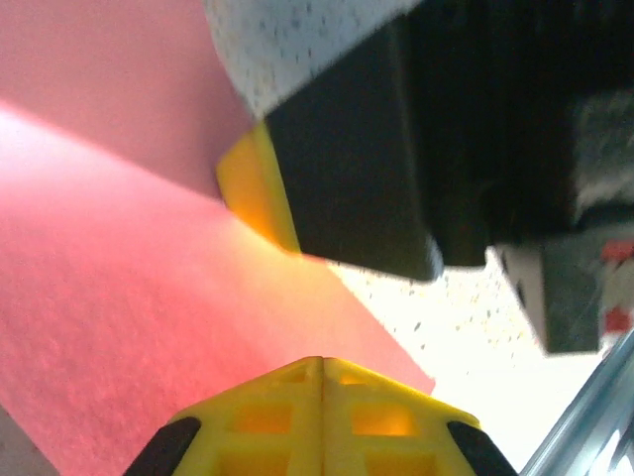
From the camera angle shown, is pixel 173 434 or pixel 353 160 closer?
pixel 173 434

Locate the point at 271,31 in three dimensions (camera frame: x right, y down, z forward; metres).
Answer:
(-0.017, -0.076, 0.141)

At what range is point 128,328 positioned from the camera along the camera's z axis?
4.19 inches

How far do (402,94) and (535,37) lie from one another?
0.03 meters

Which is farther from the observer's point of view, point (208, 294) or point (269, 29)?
point (269, 29)

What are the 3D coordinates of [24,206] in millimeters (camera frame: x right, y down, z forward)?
(-74, -8, 96)

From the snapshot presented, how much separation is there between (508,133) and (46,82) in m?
0.12

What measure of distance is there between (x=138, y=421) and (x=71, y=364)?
0.95 inches

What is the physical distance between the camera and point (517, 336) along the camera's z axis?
19.9 centimetres

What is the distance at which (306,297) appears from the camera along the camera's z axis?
0.14m

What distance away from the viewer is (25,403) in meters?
0.09

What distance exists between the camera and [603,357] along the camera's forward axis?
0.24 metres

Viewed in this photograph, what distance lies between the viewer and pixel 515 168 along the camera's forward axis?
0.08 metres

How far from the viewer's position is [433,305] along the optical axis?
0.17 m

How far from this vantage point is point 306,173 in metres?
0.09

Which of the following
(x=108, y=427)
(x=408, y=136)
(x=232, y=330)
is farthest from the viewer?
(x=232, y=330)

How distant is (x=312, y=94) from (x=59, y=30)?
0.08 meters

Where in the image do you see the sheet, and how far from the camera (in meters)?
(149, 327), 0.110 meters
